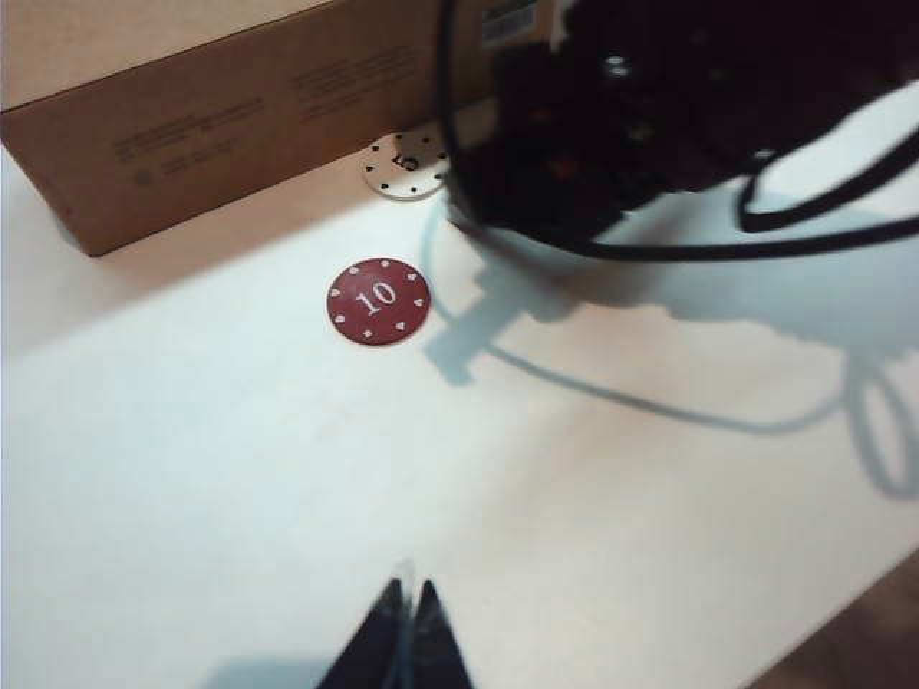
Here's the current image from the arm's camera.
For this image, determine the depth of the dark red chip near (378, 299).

Approximately 24.5 cm.

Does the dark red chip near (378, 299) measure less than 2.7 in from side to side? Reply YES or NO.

YES.

